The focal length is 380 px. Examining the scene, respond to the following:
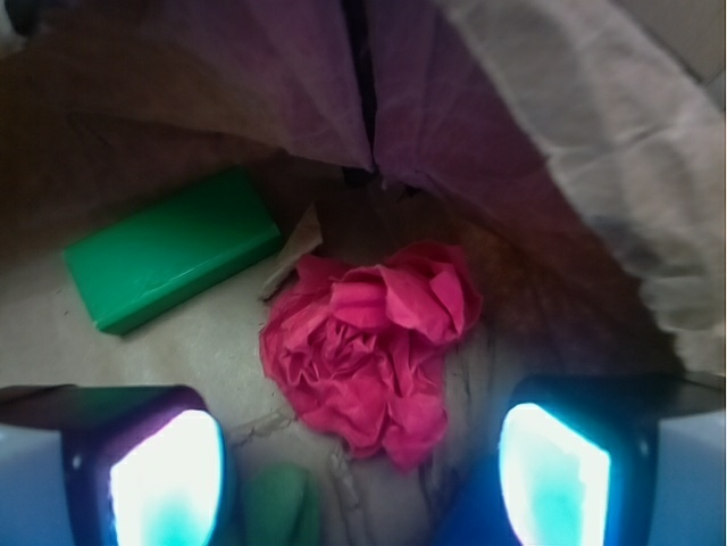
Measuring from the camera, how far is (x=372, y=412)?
97mm

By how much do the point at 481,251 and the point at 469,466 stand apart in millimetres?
68

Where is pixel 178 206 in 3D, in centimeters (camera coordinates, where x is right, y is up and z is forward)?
(-5.5, 2.4, 12.2)

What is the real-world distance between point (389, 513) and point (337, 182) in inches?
4.31

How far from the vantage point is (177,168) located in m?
0.129

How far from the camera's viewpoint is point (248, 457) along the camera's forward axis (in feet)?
0.359

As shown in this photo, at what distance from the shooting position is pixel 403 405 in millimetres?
96

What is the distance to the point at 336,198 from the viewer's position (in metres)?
0.135

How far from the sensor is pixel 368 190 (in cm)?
13.6

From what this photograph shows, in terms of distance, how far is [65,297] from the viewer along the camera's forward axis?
12.0 centimetres

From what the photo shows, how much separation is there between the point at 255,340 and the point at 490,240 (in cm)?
8.5

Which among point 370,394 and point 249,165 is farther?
point 249,165

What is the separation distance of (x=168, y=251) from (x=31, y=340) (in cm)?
5.4

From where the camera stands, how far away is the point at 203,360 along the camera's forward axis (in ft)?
0.389

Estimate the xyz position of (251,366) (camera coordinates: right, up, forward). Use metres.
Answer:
(-0.030, -0.028, 0.119)

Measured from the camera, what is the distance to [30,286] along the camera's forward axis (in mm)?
119

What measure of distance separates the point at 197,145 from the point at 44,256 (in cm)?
6.4

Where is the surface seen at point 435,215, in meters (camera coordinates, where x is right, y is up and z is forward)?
(0.031, 0.022, 0.131)

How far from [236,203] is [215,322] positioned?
0.131 feet
